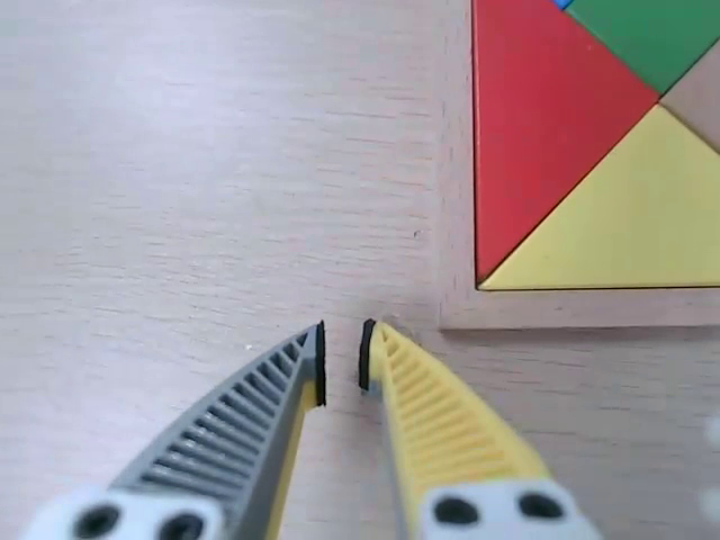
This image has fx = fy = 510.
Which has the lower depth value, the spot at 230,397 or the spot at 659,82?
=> The spot at 230,397.
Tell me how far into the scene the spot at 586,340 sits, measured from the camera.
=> ~5.4 in.
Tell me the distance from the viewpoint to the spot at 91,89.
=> ~5.9 in.
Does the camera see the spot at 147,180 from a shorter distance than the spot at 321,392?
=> No.
